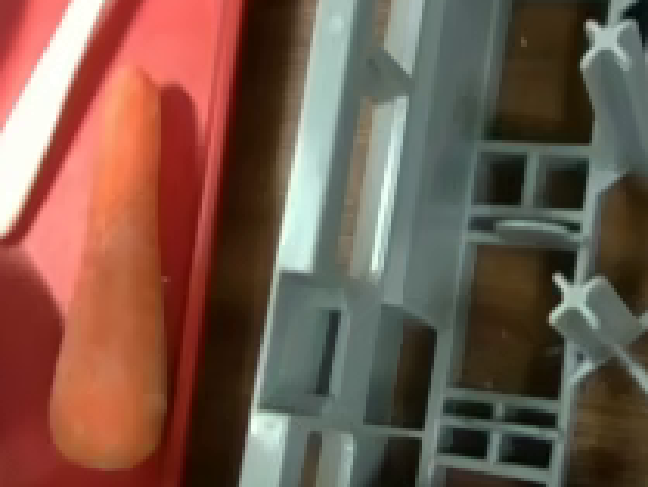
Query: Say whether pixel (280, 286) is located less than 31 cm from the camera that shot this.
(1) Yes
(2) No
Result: 1
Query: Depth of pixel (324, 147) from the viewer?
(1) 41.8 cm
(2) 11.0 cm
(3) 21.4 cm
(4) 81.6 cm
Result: 3
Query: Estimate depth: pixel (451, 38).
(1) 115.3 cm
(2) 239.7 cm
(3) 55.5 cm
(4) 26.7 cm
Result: 4
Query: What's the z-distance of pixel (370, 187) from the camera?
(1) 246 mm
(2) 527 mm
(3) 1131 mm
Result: 1
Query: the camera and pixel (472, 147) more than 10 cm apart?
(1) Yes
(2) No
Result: 1
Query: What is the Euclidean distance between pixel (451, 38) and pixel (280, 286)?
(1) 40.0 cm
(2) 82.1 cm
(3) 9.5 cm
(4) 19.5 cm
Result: 3
